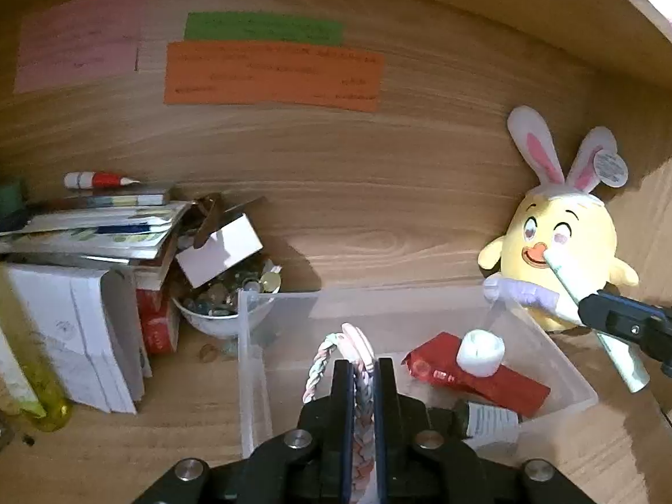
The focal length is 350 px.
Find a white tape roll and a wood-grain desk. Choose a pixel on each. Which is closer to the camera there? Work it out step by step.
White tape roll: pixel (479, 352), depth ≈ 28.3 cm
Wood-grain desk: pixel (107, 462), depth ≈ 18.9 cm
Compare the depths: 18.9 < 28.3
Closer: wood-grain desk
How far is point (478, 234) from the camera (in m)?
0.464
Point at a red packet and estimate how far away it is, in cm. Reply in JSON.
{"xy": [481, 381], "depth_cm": 27.9}
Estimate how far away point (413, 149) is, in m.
0.368
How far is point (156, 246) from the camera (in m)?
0.206
